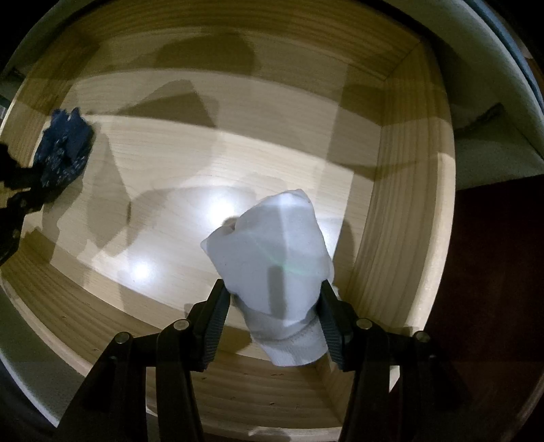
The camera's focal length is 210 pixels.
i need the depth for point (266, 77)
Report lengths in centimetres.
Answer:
12.8 cm
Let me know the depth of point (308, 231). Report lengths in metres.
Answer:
0.093 m
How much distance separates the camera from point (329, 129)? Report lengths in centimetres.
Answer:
13.2 cm
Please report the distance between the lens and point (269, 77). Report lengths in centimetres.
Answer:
12.8 cm
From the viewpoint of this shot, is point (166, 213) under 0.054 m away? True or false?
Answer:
false
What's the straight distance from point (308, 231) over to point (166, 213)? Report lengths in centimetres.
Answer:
9.0 cm
